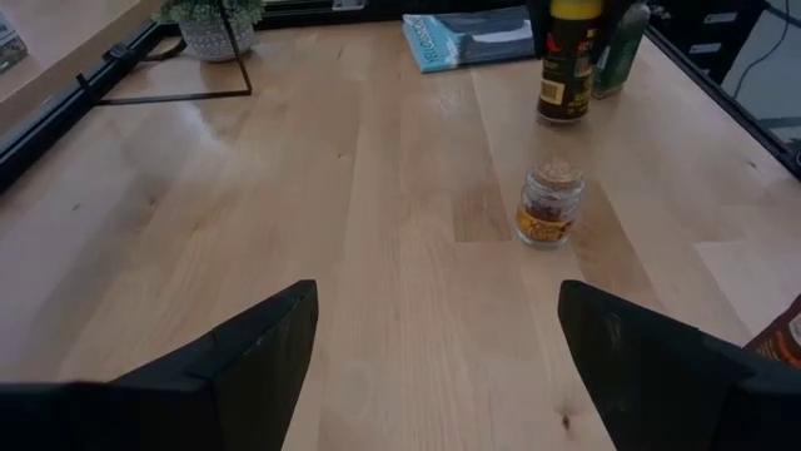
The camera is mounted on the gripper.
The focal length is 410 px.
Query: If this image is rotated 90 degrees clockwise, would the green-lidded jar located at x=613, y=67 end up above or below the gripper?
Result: below
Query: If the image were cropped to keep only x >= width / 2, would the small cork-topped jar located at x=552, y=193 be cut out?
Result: no
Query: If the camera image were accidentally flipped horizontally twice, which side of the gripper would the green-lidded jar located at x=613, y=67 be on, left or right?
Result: right
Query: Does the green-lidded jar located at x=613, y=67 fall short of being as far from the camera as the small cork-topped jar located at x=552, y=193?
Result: no
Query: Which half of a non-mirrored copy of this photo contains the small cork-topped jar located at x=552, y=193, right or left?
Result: right
